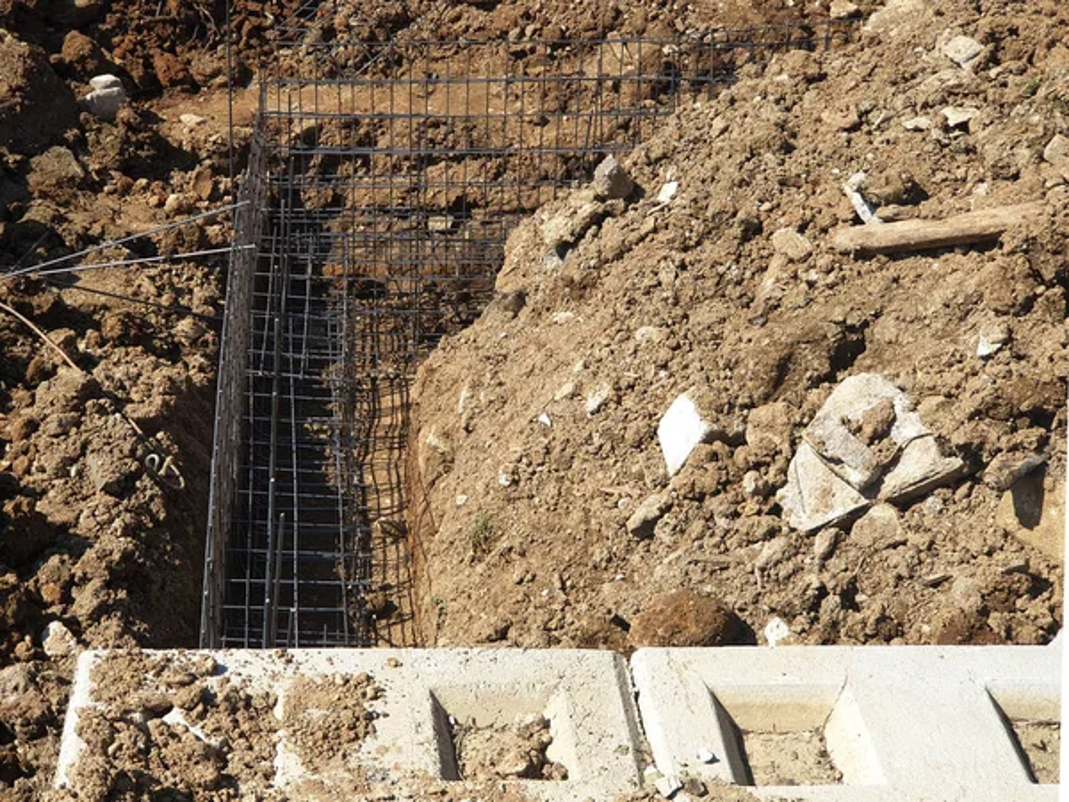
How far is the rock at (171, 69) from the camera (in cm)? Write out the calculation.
Endpoints: (153, 69), (188, 69)
Actual size ≈ 23.9 cm
Size in pixels = 188 - 153 = 35 px
Focal length ≈ 1520 px
Depth = focal length * actual size / size in pixels = 1520 * 23.9 / 35 = 1037.9 cm
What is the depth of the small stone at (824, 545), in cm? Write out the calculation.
Endpoints: (837, 527), (818, 561)
Actual size ≈ 15.9 cm
Size in pixels = sqrt((837 - 818)^2 + (561 - 527)^2) = 39 px
Depth = focal length * actual size / size in pixels = 1520 * 15.9 / 39 = 619.7 cm
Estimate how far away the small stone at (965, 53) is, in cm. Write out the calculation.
Endpoints: (951, 39), (975, 59)
Actual size ≈ 16.4 cm
Size in pixels = sqrt((975 - 951)^2 + (59 - 39)^2) = 31 px
Depth = focal length * actual size / size in pixels = 1520 * 16.4 / 31 = 804.1 cm
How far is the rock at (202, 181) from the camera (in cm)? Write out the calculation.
Endpoints: (203, 166), (203, 201)
Actual size ≈ 21.2 cm
Size in pixels = 201 - 166 = 35 px
Depth = focal length * actual size / size in pixels = 1520 * 21.2 / 35 = 920.7 cm
